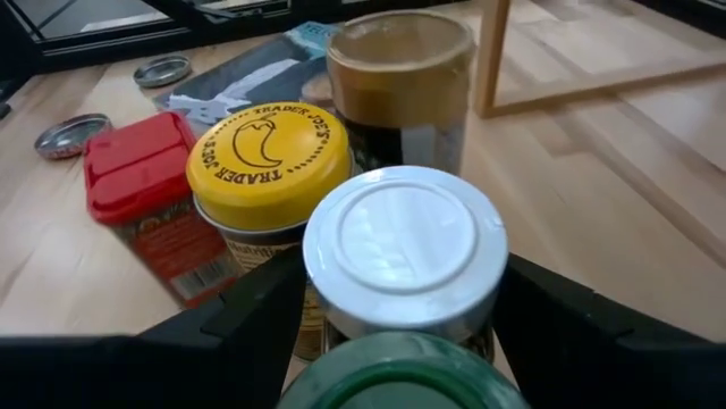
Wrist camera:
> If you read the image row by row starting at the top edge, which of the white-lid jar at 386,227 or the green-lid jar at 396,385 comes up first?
the white-lid jar
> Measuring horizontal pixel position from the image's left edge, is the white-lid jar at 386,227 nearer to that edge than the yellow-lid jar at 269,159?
no
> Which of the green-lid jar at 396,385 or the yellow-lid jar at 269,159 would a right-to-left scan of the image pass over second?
the yellow-lid jar
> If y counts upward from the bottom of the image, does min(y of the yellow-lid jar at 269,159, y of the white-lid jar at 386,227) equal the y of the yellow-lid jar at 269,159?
no
